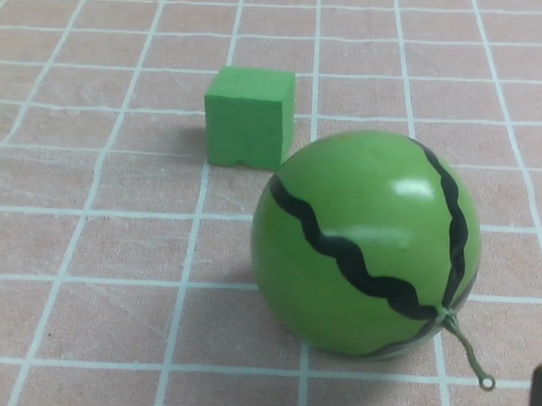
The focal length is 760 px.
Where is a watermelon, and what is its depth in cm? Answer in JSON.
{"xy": [365, 242], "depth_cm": 22.2}
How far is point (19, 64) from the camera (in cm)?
42.2
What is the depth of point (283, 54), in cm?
43.1
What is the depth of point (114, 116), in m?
0.39
